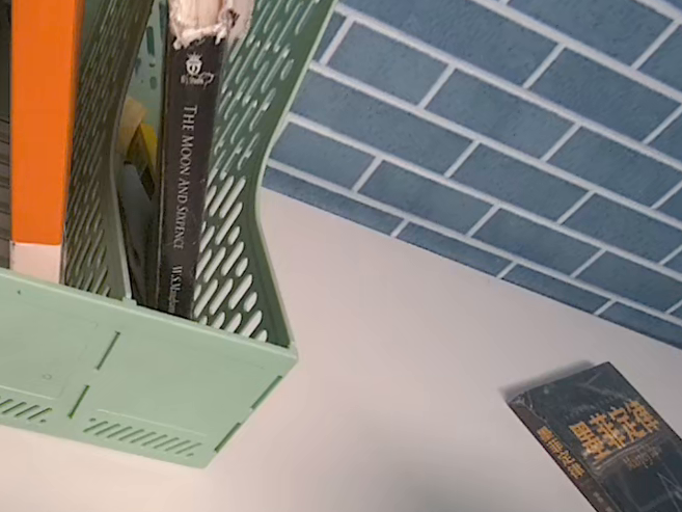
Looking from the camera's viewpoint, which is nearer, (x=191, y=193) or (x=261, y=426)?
(x=191, y=193)

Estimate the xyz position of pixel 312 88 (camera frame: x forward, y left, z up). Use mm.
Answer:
(583, 27, 118)

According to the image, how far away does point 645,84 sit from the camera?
2.165ft

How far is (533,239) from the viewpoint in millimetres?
741

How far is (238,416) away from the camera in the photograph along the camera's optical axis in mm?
334

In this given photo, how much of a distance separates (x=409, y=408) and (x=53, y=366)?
0.914 ft

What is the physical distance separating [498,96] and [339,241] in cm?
15.4

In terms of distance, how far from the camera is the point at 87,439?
0.318 meters

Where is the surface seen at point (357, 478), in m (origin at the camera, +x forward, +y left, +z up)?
(0.423, -0.008, -0.120)

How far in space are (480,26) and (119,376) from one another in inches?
15.71

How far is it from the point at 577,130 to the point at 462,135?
0.285ft

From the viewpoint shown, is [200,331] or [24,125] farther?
[200,331]

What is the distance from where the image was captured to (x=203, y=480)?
0.349 meters

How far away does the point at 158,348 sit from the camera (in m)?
0.288

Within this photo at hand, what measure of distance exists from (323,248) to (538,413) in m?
0.183

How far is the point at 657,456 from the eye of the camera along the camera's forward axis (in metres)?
0.621

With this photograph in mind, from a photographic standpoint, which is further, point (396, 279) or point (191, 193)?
point (396, 279)

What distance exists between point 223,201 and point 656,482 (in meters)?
0.379

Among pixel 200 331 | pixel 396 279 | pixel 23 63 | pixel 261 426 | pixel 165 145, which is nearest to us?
pixel 23 63

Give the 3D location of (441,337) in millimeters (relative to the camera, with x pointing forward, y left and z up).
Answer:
(591, -68, -60)

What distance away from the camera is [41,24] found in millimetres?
205

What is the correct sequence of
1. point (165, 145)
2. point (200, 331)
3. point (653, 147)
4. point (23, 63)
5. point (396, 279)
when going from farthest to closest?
point (653, 147), point (396, 279), point (200, 331), point (165, 145), point (23, 63)

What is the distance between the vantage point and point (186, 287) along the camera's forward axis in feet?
0.940
